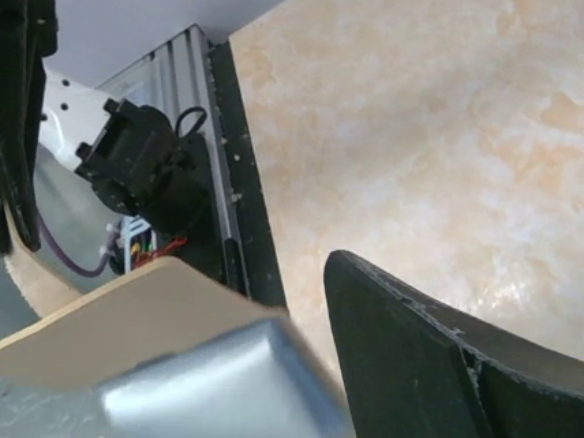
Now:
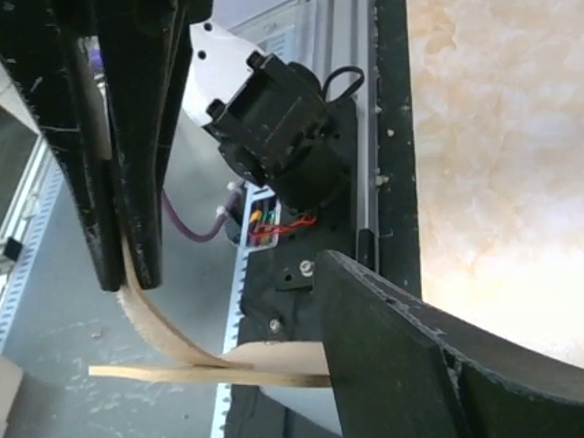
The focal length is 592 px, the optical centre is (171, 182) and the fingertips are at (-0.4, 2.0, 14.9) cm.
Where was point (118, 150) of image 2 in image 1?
out of view
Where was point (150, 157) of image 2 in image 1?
[19, 132]
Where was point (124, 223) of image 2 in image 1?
[4, 189]
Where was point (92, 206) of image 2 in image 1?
out of view
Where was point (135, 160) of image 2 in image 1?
[8, 136]
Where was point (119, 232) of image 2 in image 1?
[1, 199]
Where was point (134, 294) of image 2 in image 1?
[20, 252]
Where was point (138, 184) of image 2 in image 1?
[12, 155]
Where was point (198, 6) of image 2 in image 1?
[46, 39]
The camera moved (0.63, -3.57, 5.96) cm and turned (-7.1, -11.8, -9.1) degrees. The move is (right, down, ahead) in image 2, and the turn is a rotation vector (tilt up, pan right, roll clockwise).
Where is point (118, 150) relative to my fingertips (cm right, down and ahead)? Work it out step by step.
Same point in image 1: out of view, so can't triangulate
Depth by eye ~ 14.1 cm
Right of the camera = (x - centre x) * depth / focal length = (118 - 171) * 14.1 / 592 = -1.3 cm
Down from the camera = (y - centre y) * depth / focal length = (150 - 182) * 14.1 / 592 = -0.8 cm
From the fingertips = (right, down, depth) - fingertips = (-1.3, -0.8, 14.1) - (-0.4, 2.0, 14.9) = (-0.9, -2.8, -0.8) cm
Between the fingers? no
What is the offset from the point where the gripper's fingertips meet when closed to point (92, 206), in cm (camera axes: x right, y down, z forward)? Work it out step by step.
Same point in image 1: out of view, so can't triangulate
Depth by eye ~ 14.8 cm
Right of the camera = (x - centre x) * depth / focal length = (92 - 171) * 14.8 / 592 = -2.0 cm
Down from the camera = (y - centre y) * depth / focal length = (206 - 182) * 14.8 / 592 = 0.6 cm
From the fingertips = (right, down, depth) - fingertips = (-2.0, 0.6, 14.8) - (-0.4, 2.0, 14.9) = (-1.6, -1.4, -0.1) cm
Between the fingers? maybe
